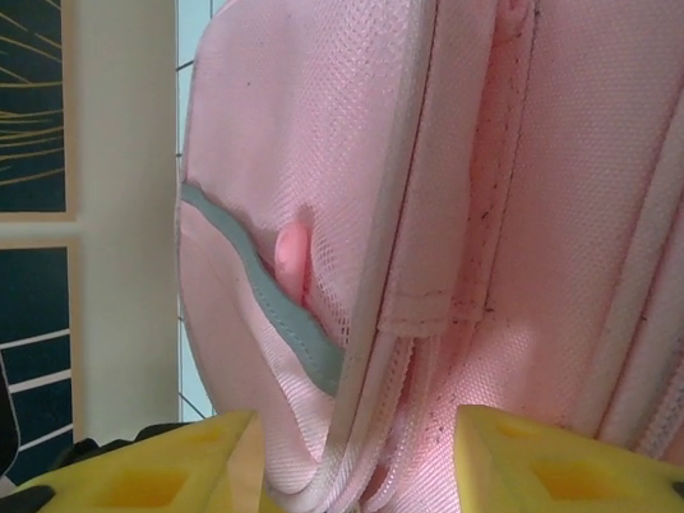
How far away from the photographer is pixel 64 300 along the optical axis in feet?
2.062

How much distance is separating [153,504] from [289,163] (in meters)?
0.098

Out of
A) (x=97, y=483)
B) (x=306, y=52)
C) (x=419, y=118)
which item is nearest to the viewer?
(x=97, y=483)

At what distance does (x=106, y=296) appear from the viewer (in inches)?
25.75

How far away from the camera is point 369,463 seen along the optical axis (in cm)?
10.9

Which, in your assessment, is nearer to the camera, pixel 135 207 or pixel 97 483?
pixel 97 483

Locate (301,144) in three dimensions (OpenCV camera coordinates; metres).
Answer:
(-0.011, -0.031, 0.139)

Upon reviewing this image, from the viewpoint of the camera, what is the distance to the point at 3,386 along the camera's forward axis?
0.142 metres

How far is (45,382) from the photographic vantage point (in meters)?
0.628

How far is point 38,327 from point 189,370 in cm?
19.3

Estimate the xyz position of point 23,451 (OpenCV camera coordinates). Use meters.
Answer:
(-0.393, 0.240, 0.624)

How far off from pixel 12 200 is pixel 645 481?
67.7 centimetres

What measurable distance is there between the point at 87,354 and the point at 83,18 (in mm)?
416

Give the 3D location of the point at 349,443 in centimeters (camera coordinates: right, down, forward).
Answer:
(0.2, 4.0, 10.8)

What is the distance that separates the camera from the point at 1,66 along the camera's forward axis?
561 mm

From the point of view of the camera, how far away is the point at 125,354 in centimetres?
67.6

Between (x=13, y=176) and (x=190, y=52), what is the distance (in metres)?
0.253

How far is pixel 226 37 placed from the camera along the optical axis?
0.220m

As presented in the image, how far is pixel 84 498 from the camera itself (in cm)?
6.3

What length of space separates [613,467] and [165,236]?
67.2 centimetres

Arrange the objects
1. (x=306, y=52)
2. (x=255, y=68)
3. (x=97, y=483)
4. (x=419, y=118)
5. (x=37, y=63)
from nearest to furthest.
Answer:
(x=97, y=483)
(x=419, y=118)
(x=306, y=52)
(x=255, y=68)
(x=37, y=63)

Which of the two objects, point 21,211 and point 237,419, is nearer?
point 237,419

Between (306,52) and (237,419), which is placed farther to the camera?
(306,52)
